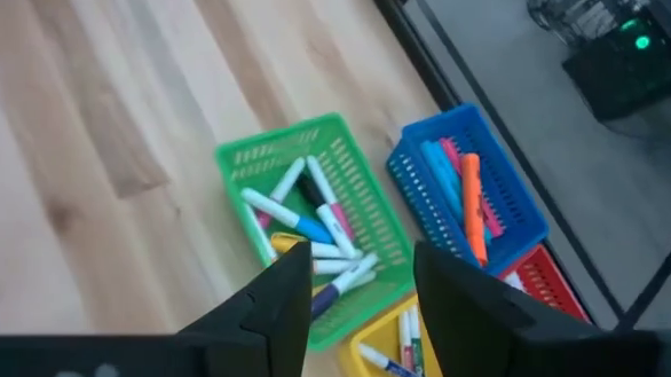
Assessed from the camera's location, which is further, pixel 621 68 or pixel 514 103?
pixel 621 68

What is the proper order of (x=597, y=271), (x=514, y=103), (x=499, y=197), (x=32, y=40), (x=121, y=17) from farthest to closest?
1. (x=514, y=103)
2. (x=597, y=271)
3. (x=499, y=197)
4. (x=121, y=17)
5. (x=32, y=40)

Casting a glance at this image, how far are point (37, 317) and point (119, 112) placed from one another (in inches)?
6.16

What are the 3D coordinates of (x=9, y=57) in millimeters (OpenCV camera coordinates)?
(-244, -98, 271)

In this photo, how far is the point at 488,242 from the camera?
385 millimetres

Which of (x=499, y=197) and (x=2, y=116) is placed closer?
(x=2, y=116)

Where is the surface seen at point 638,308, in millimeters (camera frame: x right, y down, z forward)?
(1514, 602, 1875)

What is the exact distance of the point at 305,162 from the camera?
34.0 centimetres

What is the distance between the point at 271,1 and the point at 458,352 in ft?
1.354

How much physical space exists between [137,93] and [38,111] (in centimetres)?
7.0

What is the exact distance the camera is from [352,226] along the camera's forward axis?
0.335 metres

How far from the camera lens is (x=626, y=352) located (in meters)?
0.040

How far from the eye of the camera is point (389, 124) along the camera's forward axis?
414mm

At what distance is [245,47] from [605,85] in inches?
103.08

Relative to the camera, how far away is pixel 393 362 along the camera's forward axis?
0.963 feet

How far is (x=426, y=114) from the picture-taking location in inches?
17.48

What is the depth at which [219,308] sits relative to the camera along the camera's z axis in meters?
0.067
